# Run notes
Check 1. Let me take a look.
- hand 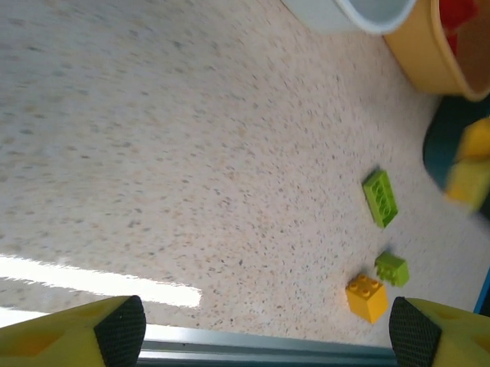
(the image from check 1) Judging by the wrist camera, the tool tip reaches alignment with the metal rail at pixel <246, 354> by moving down.
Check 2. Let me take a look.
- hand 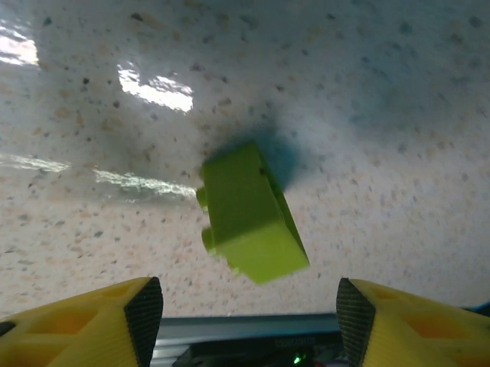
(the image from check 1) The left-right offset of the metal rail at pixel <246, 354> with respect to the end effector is 0.020 m to the left.
